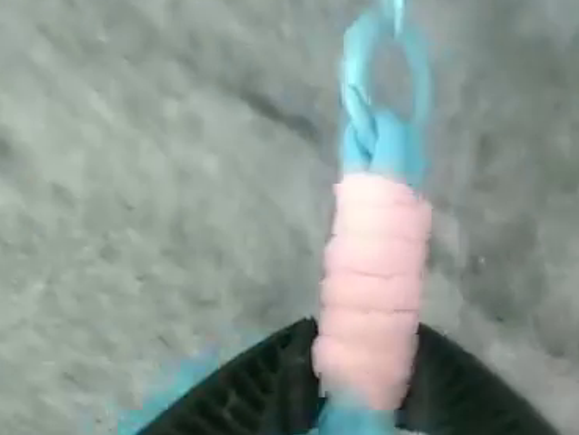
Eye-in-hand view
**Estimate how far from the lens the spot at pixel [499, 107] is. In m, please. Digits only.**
0.145

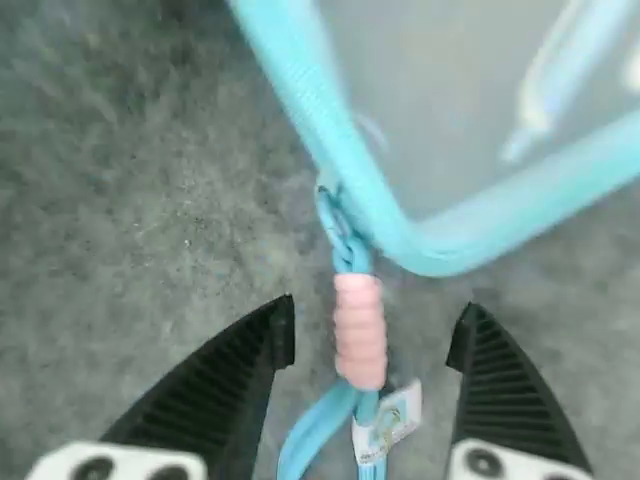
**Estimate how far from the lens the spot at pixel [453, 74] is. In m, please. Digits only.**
0.140

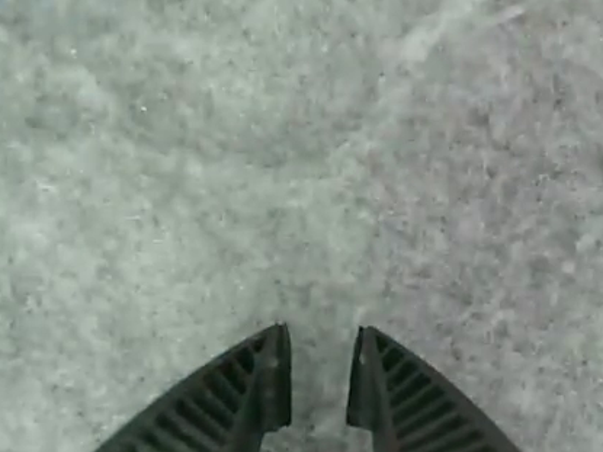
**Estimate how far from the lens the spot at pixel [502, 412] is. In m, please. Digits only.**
0.146

